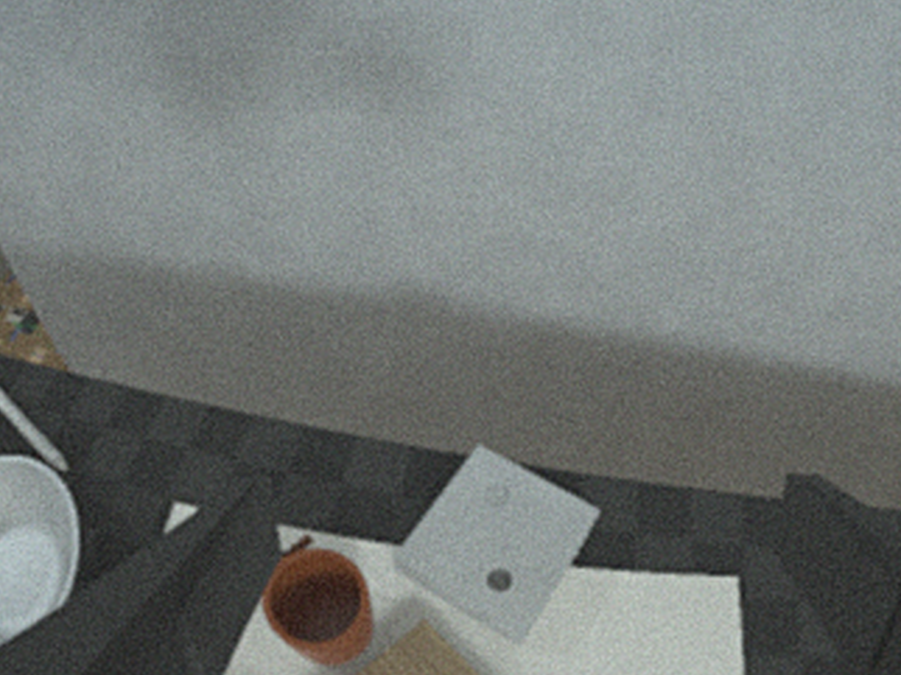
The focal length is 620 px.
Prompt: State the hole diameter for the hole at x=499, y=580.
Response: Around 0.014 m.

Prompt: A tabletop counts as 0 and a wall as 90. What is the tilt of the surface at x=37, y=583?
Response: Around 1 deg.

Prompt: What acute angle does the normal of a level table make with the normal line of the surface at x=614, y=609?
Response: Around 0 deg.

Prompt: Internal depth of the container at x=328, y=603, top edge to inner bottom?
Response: Around 0.046 m.

